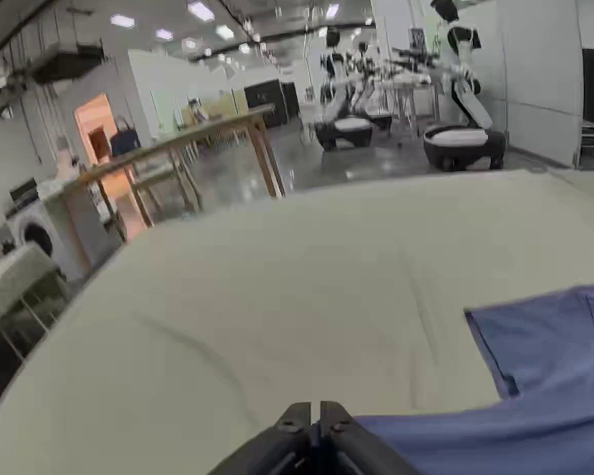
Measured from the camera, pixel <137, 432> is 29.7 centimeters away.
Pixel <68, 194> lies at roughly 169.3 centimeters from the camera.
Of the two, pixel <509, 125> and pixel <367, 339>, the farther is pixel <509, 125>.
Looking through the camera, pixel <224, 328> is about 45.4 centimeters away.
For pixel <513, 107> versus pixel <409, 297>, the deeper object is pixel <513, 107>.
